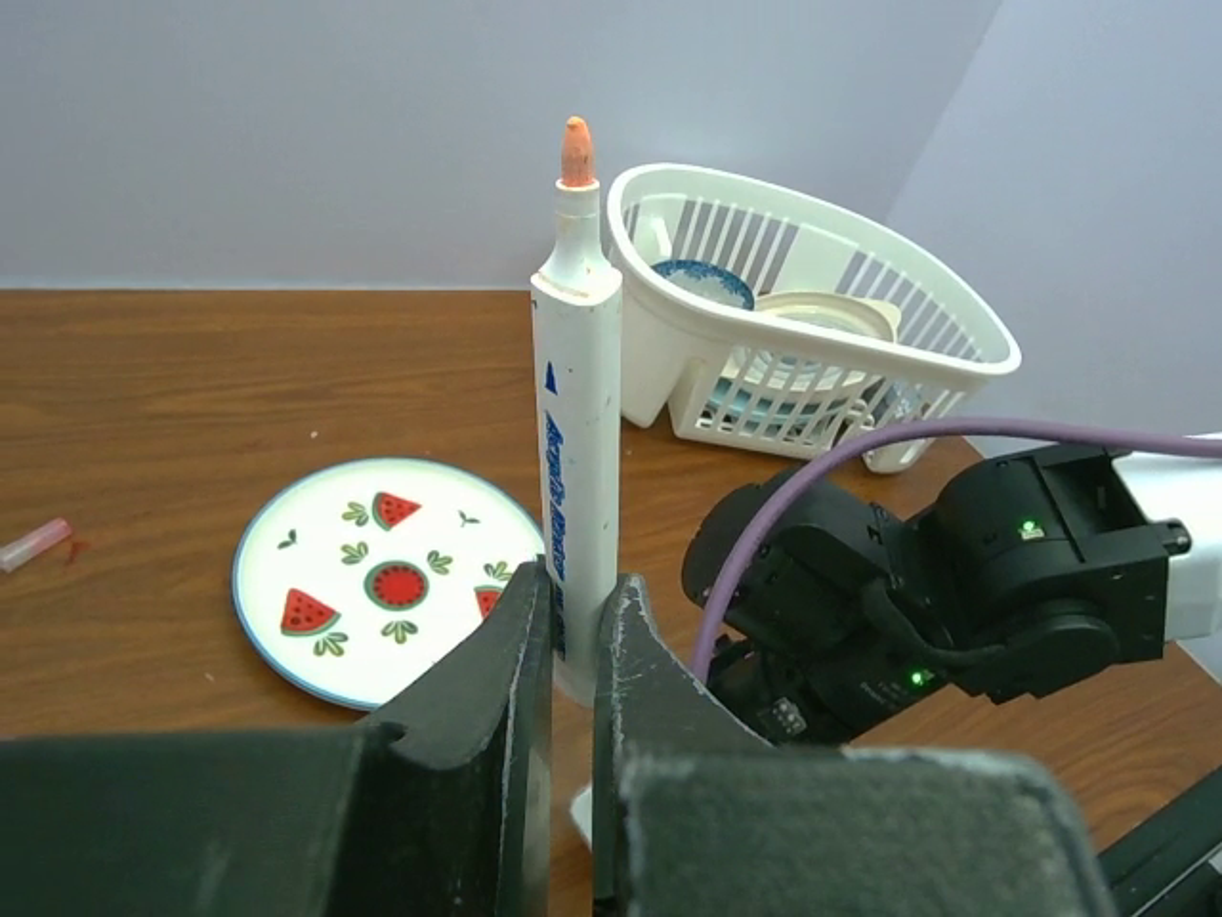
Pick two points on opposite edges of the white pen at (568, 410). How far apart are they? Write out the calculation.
Actual size ~ 1.2 cm
Opposite edges: (537, 410), (619, 410)
Apparent size = 619 - 537 = 82 px
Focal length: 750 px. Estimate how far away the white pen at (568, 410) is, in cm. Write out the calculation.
Distance = focal length * actual size / apparent size = 750 * 1.2 / 82 = 11.0 cm
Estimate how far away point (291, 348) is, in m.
0.645
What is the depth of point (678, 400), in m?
0.678
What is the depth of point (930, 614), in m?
0.282
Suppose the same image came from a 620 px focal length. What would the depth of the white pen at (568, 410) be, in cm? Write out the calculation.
Distance = focal length * actual size / apparent size = 620 * 1.2 / 82 = 9.1 cm
